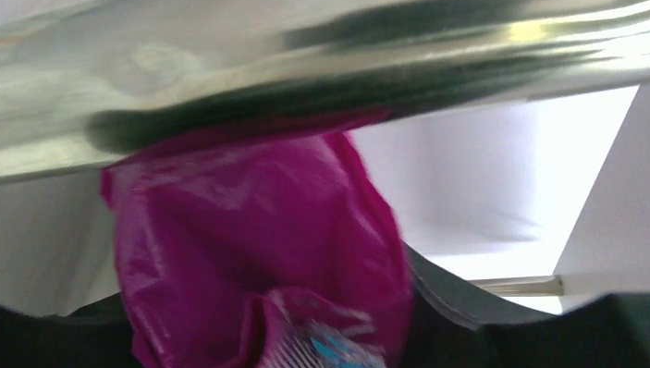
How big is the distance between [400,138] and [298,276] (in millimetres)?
347

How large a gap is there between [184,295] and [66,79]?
1.50 inches

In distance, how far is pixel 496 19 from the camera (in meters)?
0.049

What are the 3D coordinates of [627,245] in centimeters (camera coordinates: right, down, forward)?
(24.3, 5.0, 32.3)

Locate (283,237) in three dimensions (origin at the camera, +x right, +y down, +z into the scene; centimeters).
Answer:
(-0.7, 0.9, 6.7)

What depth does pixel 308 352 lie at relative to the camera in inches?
2.53

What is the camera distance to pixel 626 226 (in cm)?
32.3

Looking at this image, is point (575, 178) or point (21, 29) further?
point (575, 178)

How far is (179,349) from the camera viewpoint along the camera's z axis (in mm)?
67

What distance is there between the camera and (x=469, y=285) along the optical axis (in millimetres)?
92

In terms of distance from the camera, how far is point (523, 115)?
14.85 inches

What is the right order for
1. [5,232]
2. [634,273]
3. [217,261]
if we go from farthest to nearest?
1. [634,273]
2. [5,232]
3. [217,261]

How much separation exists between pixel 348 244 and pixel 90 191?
100mm

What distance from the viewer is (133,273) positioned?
66mm

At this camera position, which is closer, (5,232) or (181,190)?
(181,190)

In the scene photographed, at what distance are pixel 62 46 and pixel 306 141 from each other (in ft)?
0.122

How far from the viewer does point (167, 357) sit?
0.067m

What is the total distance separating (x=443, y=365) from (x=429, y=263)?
35mm

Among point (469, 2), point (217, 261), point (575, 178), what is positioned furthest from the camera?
point (575, 178)

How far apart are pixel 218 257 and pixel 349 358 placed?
1.10 inches

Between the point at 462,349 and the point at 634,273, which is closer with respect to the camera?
the point at 462,349

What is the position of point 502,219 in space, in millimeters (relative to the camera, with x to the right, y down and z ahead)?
(212, 43, 480)

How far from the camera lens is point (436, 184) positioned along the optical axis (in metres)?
0.443
